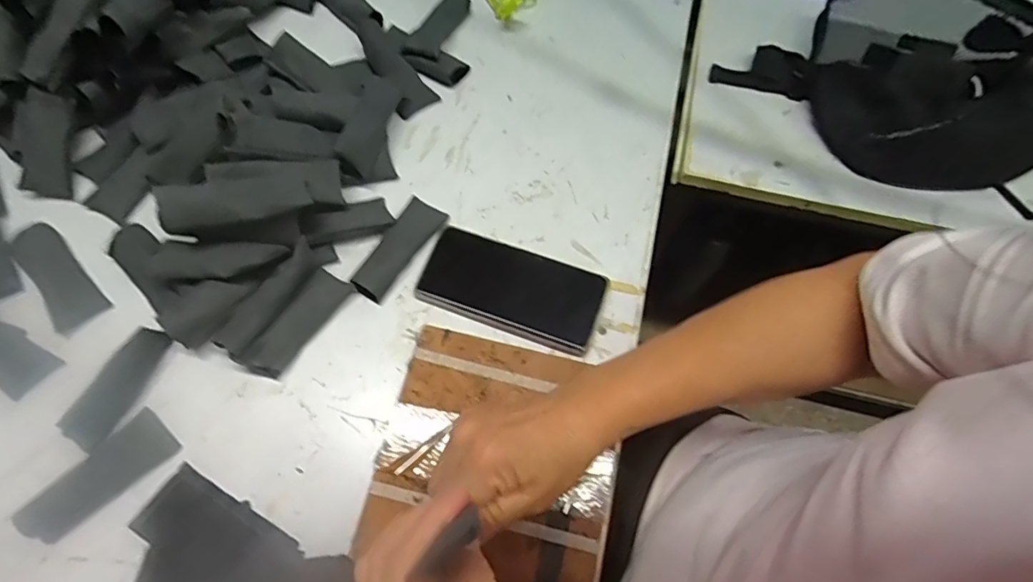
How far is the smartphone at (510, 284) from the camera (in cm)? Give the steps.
Edges: (426, 262), (596, 320)
True span parallel to the image plane ~ 15.8 cm
Span in the image = sqrt((596 - 426)**2 + (320 - 262)**2) = 180 px
Focal length ~ 540 px
Distance from the camera = focal length * true span / span in the image = 540 * 15.8 / 180 = 47.4 cm
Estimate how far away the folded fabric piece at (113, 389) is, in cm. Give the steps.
Edges: (162, 332), (73, 441)
True span parallel to the image plane ~ 11.5 cm
Span in the image = sqrt((162 - 73)**2 + (441 - 332)**2) = 141 px
Distance from the camera = focal length * true span / span in the image = 540 * 11.5 / 141 = 44.0 cm
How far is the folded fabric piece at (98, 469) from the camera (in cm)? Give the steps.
Edges: (30, 537), (165, 426)
True span parallel to the image plane ~ 13.2 cm
Span in the image = sqrt((165 - 30)**2 + (537 - 426)**2) = 175 px
Distance from the camera = focal length * true span / span in the image = 540 * 13.2 / 175 = 40.7 cm
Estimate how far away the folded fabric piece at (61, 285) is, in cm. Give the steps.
Edges: (27, 227), (86, 321)
True span parallel to the image plane ~ 10.0 cm
Span in the image = sqrt((86 - 27)**2 + (321 - 227)**2) = 111 px
Distance from the camera = focal length * true span / span in the image = 540 * 10.0 / 111 = 48.6 cm
